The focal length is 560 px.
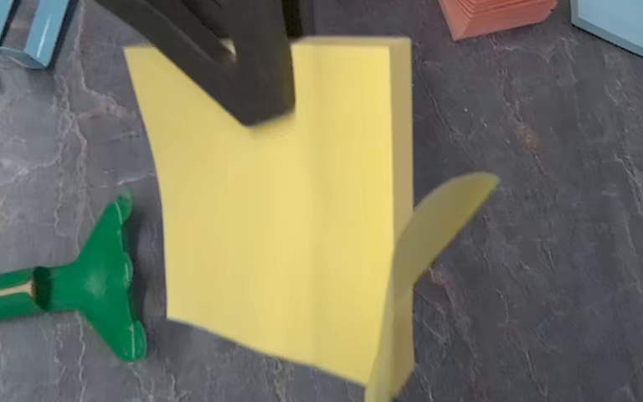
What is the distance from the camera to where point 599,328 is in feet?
1.154

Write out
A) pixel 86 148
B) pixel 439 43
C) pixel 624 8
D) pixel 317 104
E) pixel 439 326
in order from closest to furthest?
pixel 317 104
pixel 86 148
pixel 439 326
pixel 439 43
pixel 624 8

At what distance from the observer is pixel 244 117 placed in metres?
0.121

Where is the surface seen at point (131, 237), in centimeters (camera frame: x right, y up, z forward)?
(-9.4, -1.5, 29.7)

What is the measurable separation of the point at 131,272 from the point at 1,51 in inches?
4.89

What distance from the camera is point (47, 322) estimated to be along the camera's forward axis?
0.920 ft

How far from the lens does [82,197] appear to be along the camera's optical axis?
29.5 centimetres

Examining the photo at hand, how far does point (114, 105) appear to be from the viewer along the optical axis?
12.06 inches

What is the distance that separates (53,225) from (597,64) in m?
0.367

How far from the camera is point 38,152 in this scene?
294 mm

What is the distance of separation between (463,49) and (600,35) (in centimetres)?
11.7

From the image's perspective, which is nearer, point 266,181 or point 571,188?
point 266,181

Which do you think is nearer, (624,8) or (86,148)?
(86,148)

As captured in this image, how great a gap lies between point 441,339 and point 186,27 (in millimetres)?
253

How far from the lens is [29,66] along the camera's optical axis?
298 mm

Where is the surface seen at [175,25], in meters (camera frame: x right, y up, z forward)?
(-0.029, 0.034, 0.114)

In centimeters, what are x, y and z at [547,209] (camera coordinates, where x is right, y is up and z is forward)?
(14.8, -0.4, 36.0)

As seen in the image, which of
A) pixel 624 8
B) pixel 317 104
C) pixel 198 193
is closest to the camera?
pixel 317 104

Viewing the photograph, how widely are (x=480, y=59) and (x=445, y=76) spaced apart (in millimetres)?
32

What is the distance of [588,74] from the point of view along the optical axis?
39.1 cm

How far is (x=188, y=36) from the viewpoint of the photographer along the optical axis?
4.52 inches

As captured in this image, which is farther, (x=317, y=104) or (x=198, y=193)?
(x=198, y=193)

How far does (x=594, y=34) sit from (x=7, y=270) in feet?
1.295
